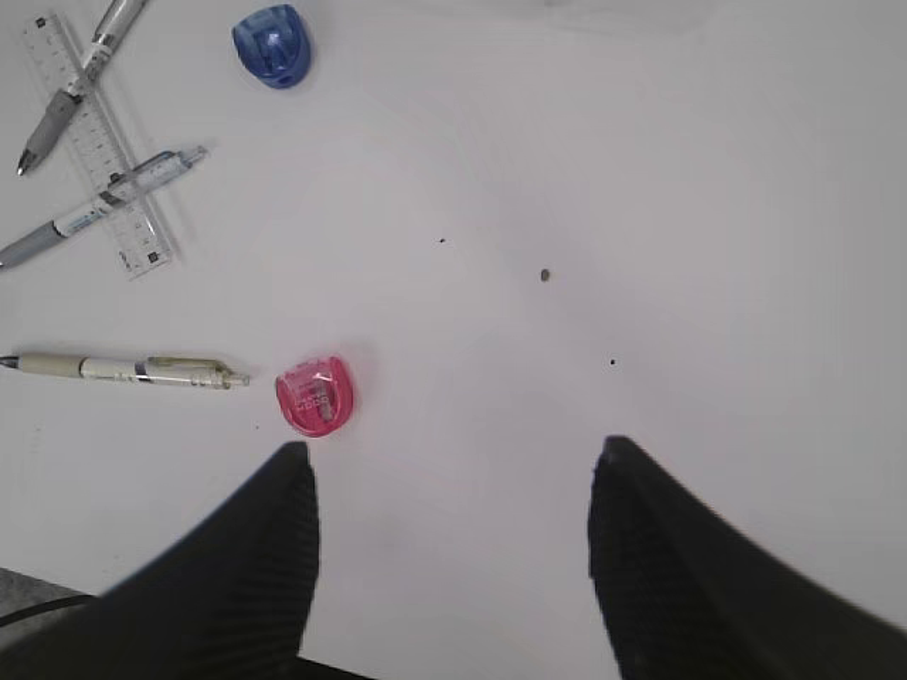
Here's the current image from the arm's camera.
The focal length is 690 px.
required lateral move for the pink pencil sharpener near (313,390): Left
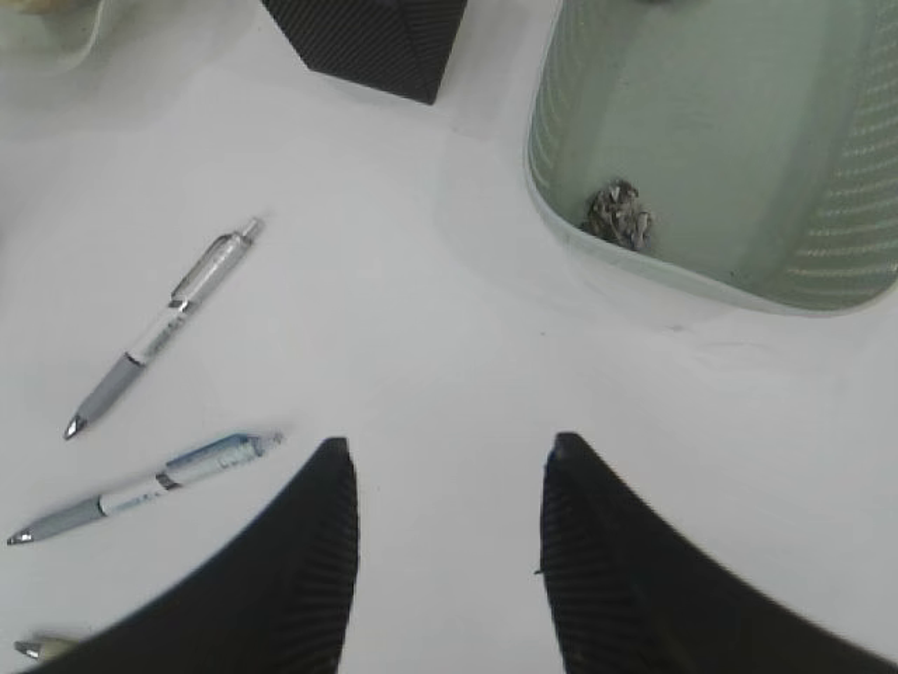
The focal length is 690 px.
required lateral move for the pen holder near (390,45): Left
